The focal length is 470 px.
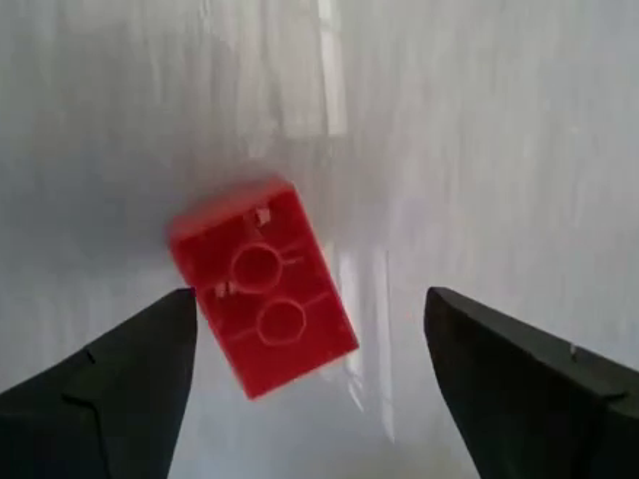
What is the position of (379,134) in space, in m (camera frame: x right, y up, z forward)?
(0.017, 0.030, 0.138)

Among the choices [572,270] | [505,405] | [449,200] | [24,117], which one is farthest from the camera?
[572,270]

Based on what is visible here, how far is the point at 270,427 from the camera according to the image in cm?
15.7

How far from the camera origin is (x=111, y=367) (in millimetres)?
66

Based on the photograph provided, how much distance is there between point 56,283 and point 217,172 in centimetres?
5.4

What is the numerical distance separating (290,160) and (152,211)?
41mm

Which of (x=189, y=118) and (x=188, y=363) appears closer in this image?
(x=188, y=363)

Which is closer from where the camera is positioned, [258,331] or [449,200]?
[258,331]

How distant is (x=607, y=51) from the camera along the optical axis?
0.151 m

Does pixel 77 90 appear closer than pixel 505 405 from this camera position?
No

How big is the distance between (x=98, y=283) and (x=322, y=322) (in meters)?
0.063

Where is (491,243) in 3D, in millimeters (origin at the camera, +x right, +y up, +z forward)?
(54, -1, 160)

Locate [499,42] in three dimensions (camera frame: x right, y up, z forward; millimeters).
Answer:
(51, 56, 141)

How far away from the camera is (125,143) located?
11.9cm

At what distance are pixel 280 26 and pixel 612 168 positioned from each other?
117mm

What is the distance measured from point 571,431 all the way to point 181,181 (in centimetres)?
10.1

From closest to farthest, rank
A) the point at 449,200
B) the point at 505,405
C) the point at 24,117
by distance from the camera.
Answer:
the point at 505,405 < the point at 24,117 < the point at 449,200

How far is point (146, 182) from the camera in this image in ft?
0.405

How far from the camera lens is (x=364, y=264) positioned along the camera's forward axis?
0.490 ft

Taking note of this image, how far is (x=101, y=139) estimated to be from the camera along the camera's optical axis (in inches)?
4.60

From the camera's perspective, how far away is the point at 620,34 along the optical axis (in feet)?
0.495

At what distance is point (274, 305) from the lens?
11.4 cm
